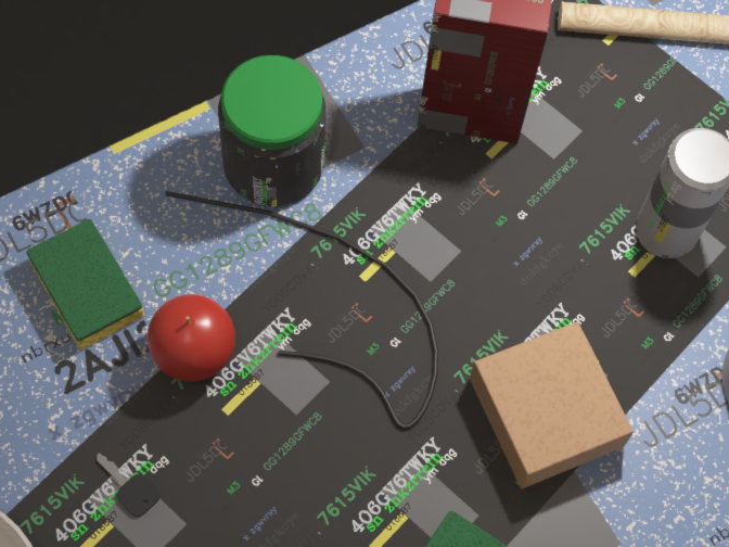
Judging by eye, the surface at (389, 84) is 4.4 feet from the camera.
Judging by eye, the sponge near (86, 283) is 4.0 feet from the camera.
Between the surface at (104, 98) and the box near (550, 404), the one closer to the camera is the box near (550, 404).
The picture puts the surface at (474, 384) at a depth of 4.0 feet.
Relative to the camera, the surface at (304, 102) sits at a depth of 3.9 feet.
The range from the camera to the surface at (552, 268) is 4.1 feet.
